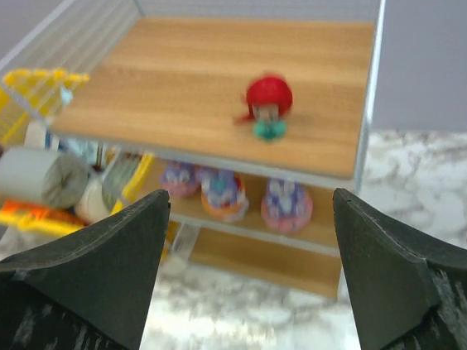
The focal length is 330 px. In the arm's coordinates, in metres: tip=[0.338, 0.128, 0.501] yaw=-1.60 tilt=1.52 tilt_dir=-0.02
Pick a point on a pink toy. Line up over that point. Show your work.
Pink toy: at (287, 203)
Going straight down, the gripper lands at: (312, 341)
Offset right in the image: about -0.001 m
Offset up in the image: about 0.106 m
Image right, in the arm's axes = (cos(yaw), sin(yaw)) = (cos(-1.60), sin(-1.60)) = (-0.029, -1.000)
Image up, in the arm's axes = (-sin(yaw), cos(yaw)) = (1.000, -0.029)
Move = offset right * image right + offset up * image up = -0.001 * (-0.029, -1.000) + 0.106 * (1.000, -0.029) = (0.106, -0.002) m
Goal = tip + move = (0.338, 0.128) + (0.106, -0.002) = (0.444, 0.126) m
Length of the move = sqrt(0.106^2 + (-0.002)^2) = 0.106 m
Lined up before moving (within 0.02 m)? 0.106 >= 0.02, so no
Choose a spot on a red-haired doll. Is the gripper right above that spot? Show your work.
Red-haired doll: at (269, 95)
Going straight down, the gripper lands at: (312, 341)
Offset right in the image: about 0.006 m (measured parallel to the ground, though from here the point appears left of the landing spot)
Offset up in the image: about 0.095 m
Image right, in the arm's axes = (cos(yaw), sin(yaw)) = (cos(-1.60), sin(-1.60)) = (-0.029, -1.000)
Image up, in the arm's axes = (-sin(yaw), cos(yaw)) = (1.000, -0.029)
Move = offset right * image right + offset up * image up = 0.006 * (-0.029, -1.000) + 0.095 * (1.000, -0.029) = (0.095, -0.009) m
Goal = tip + move = (0.338, 0.128) + (0.095, -0.009) = (0.433, 0.119) m
Length of the move = sqrt(0.095^2 + (-0.009)^2) = 0.095 m
Lined up (within 0.02 m)? 0.095 >= 0.02, so no
